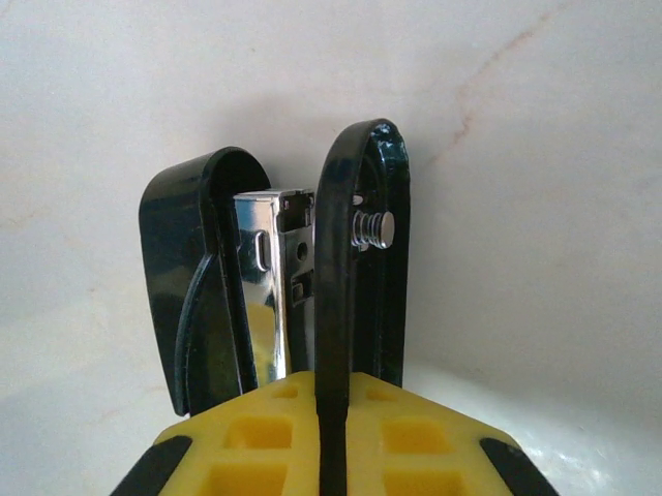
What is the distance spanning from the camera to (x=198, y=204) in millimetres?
87

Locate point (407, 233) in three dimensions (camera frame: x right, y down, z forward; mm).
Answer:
(19, -4, 98)

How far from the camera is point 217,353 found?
0.095 m

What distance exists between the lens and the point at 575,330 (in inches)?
3.48

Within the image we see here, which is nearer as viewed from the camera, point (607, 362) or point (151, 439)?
point (607, 362)

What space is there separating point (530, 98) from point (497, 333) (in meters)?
0.053

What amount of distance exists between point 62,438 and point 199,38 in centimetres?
18.0

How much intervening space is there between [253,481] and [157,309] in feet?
0.180

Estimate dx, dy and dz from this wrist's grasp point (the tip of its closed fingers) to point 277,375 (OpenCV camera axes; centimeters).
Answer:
(-1.3, -0.5, -0.2)

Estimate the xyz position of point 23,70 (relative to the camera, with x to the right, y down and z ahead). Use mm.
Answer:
(-114, -66, 151)

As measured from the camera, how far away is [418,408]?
73mm

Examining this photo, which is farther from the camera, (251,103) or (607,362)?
(251,103)

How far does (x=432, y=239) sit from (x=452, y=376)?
0.035 metres

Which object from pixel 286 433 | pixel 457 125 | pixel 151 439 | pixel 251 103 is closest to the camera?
pixel 286 433

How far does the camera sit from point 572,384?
90 millimetres

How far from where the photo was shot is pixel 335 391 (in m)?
0.072

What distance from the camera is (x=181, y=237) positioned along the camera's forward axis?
0.297ft

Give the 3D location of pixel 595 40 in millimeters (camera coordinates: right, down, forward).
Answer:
(52, -41, 79)

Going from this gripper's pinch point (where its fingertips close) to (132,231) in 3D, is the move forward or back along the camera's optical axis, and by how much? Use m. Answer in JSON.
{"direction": "forward", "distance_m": 0.046}

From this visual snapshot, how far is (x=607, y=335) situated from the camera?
0.282 feet

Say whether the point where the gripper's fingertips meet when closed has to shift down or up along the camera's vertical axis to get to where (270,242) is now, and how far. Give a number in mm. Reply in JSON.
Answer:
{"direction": "up", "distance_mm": 35}

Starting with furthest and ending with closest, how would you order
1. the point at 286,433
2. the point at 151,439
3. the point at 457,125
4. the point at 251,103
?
the point at 151,439 > the point at 251,103 > the point at 457,125 > the point at 286,433

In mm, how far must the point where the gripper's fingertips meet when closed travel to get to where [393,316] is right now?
23

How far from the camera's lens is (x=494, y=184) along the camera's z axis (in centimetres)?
9.0

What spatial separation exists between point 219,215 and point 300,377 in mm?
39

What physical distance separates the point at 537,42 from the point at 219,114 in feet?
0.270
